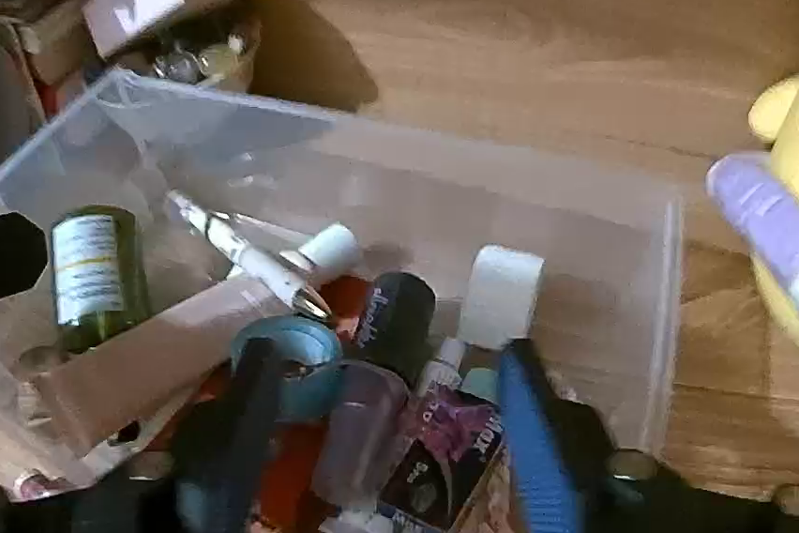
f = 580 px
Operator: Suppose the picture is spun 180°: on which side of the green bottle located at x=101, y=299 does the white tape roll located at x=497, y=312 land, left or right?
Robot: Left.
Operator: If the white tape roll and the green bottle located at x=101, y=299 exchange spots in this image, where does the white tape roll sit relative to the green bottle located at x=101, y=299, right or left?
Robot: Left.
